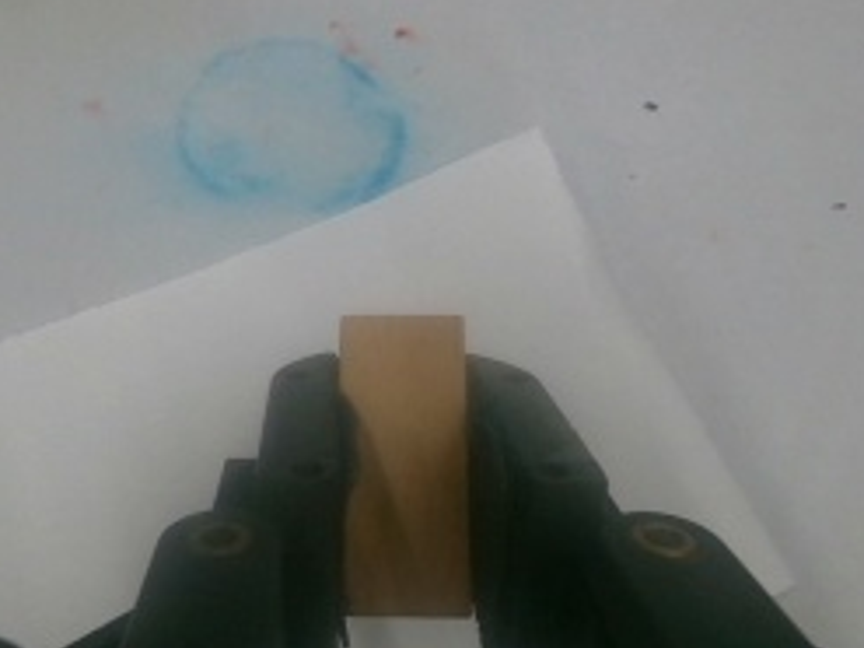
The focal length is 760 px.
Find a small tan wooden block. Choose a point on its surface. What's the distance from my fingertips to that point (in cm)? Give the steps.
Where the fingertips would meet: at (398, 443), depth ≈ 11.2 cm
Small tan wooden block: at (404, 373), depth ≈ 10.0 cm
Forward = object depth − fingertip depth = 10.0 − 11.2 = -1.2 cm
Right of the fingertips ≈ 0.0 cm
Down from the fingertips ≈ -1.0 cm
Straight-line distance = √(forward² + right² + down²) = √((-1.2)² + 0.0² + (-1.0)²) = 1.6 cm
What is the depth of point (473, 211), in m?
0.155
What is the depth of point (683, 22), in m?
0.177
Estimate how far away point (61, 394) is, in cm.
13.9
